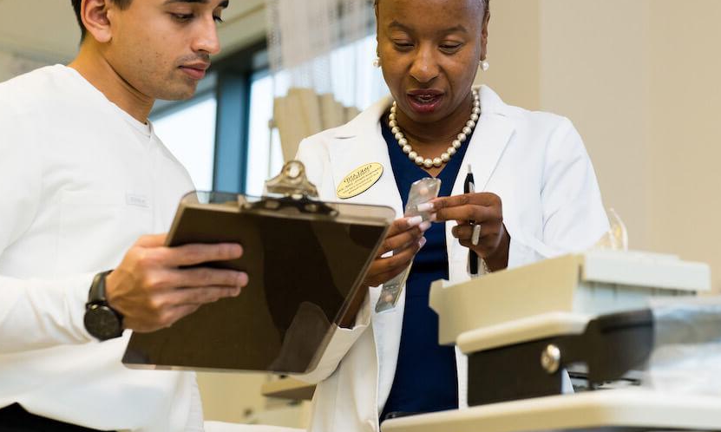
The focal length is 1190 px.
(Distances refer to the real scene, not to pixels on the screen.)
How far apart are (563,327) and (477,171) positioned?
2.39 ft

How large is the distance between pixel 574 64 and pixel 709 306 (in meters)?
3.20

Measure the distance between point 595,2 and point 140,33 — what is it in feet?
9.64

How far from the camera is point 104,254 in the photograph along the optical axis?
1.43 meters

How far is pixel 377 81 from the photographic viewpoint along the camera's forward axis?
4082mm

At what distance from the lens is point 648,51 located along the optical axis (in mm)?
4308

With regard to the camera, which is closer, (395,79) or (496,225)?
(496,225)

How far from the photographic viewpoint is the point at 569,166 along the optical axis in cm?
183

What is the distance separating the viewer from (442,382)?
5.58 ft

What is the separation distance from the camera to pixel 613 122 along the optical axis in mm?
4193

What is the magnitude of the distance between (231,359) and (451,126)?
658 mm

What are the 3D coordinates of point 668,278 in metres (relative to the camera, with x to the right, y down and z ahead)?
(0.30, 0.06, 1.15)

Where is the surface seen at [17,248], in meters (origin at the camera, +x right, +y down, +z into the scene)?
(-0.40, 0.04, 1.39)

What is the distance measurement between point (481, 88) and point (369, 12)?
7.37 feet

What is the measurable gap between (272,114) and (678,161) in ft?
4.66

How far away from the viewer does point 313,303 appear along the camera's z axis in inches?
54.3

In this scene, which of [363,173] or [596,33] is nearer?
[363,173]

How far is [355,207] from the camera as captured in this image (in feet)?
4.07

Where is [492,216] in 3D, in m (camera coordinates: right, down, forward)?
(0.17, 0.00, 1.53)

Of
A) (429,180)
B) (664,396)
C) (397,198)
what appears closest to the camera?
(664,396)

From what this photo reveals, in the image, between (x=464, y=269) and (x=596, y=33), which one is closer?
(x=464, y=269)

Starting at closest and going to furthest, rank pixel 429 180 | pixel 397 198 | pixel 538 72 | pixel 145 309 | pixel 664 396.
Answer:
pixel 664 396, pixel 145 309, pixel 429 180, pixel 397 198, pixel 538 72

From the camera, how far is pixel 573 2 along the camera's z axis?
4.17m
